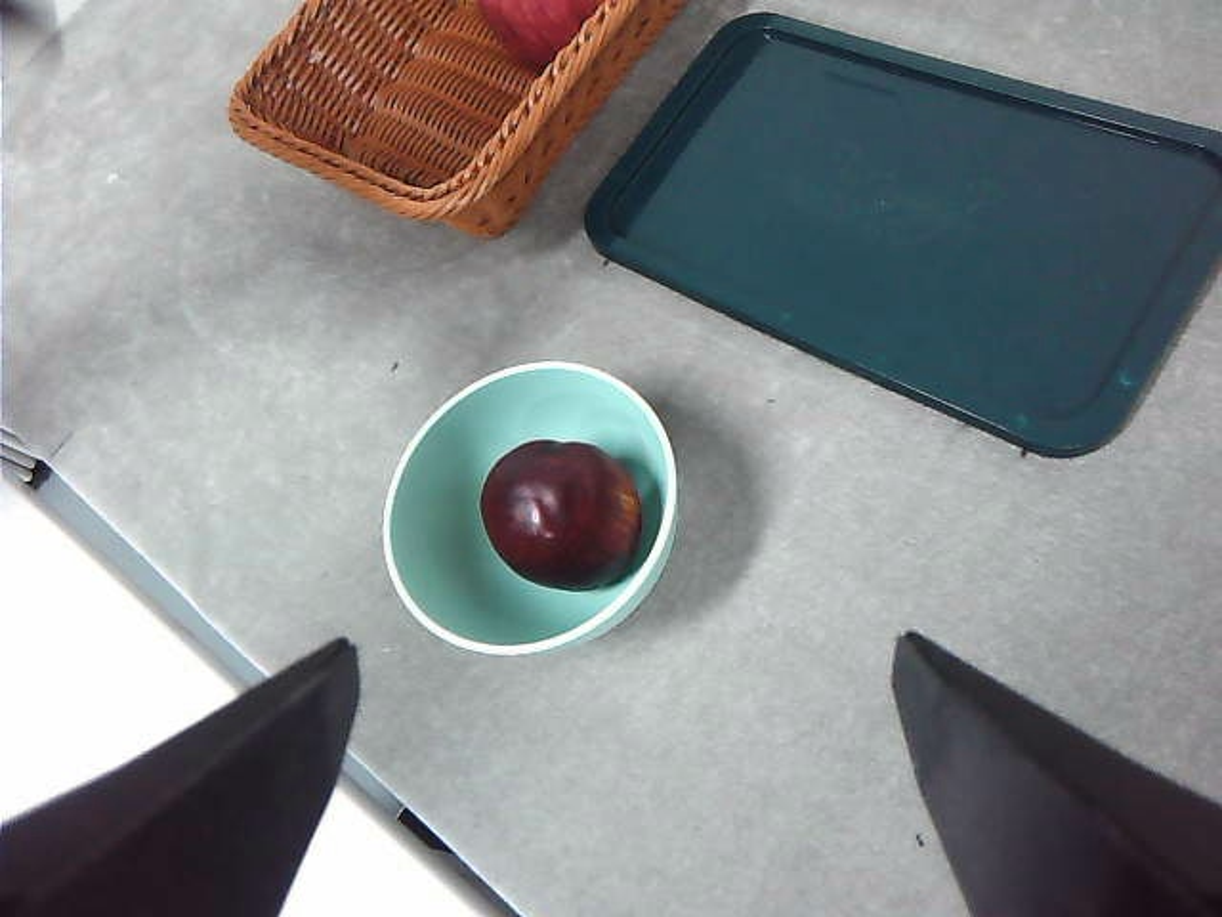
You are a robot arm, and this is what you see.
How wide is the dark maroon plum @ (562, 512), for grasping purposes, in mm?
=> Close to 63 millimetres.
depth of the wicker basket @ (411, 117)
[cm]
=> Looks like 50.7 centimetres.
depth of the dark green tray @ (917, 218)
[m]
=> 0.391 metres or so.
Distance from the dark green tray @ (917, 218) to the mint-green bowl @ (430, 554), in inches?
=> It comes to 10.3 inches.
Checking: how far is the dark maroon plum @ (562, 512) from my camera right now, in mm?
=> Roughly 323 millimetres.
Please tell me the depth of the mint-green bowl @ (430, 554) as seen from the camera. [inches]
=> Around 13.8 inches.
